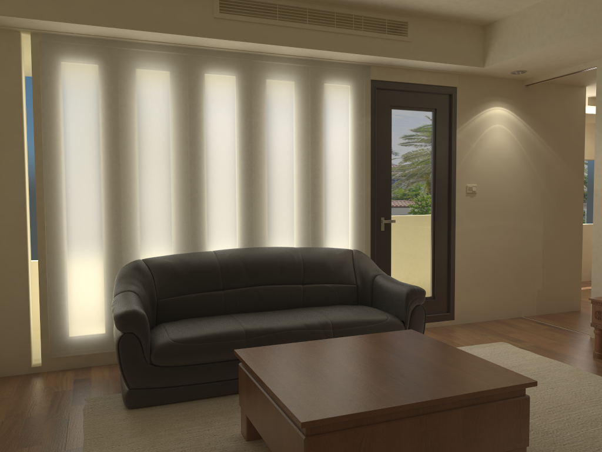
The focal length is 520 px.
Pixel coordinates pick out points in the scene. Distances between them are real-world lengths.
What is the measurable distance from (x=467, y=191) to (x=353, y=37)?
79.5 inches

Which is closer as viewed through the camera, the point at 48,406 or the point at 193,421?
the point at 193,421

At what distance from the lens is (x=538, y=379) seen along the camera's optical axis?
12.6ft

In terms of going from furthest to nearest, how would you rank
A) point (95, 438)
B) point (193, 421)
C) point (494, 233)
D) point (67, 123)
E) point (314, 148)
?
point (494, 233) > point (314, 148) > point (67, 123) > point (193, 421) > point (95, 438)

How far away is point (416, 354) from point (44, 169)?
9.97 ft

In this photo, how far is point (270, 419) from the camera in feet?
7.97

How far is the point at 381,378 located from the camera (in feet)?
8.14

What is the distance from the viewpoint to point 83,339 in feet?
13.6

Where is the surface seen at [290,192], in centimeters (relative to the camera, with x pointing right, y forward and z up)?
(-9, 472, 30)

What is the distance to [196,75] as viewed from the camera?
436 cm

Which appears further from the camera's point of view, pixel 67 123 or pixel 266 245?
pixel 266 245

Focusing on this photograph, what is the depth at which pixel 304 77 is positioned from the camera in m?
4.72

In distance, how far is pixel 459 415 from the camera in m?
2.30

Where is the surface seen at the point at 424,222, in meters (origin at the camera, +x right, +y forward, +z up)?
(1.26, 5.35, 0.04)

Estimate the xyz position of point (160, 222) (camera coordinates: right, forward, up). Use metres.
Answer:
(-1.16, 4.31, 0.03)

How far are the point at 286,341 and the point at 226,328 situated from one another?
0.43m

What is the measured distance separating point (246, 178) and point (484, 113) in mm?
2695

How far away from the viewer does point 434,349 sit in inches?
116

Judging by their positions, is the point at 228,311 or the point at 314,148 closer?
the point at 228,311

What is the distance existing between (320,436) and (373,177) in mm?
3318

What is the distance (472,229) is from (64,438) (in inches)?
167

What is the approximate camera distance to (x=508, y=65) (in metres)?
5.02

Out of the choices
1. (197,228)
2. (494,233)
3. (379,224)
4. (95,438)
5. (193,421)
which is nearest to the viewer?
(95,438)
